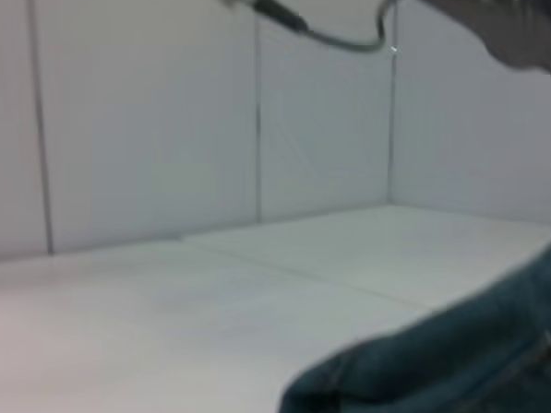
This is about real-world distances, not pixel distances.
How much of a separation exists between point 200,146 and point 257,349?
1.780 feet

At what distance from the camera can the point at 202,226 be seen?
0.959 meters

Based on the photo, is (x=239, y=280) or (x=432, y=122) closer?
(x=239, y=280)

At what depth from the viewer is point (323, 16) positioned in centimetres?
106.0

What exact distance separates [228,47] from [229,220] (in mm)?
298

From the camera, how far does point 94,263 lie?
748 mm

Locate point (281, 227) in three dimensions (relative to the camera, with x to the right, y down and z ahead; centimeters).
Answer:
(1.2, 3.8, 101.6)

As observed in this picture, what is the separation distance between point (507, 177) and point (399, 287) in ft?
1.833

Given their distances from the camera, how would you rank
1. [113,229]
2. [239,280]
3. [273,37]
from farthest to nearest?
1. [273,37]
2. [113,229]
3. [239,280]

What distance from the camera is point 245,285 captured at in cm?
64.3

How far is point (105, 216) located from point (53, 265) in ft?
0.428

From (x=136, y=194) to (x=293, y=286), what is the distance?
350 mm

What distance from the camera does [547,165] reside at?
1.025 metres

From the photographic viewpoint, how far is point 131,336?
48.1 cm

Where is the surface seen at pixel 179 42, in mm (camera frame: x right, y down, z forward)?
(-151, -258, 886)

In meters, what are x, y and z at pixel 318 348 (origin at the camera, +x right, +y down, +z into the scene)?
(0.035, 0.116, 0.454)

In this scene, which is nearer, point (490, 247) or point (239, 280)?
point (239, 280)

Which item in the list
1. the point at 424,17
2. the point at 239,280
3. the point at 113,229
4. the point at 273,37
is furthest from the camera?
the point at 424,17

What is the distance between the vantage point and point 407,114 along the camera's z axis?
1.222 meters

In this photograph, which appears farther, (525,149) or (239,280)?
(525,149)

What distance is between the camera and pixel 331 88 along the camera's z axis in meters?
1.116

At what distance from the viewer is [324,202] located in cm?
114.5

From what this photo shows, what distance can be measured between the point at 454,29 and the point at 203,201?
614mm
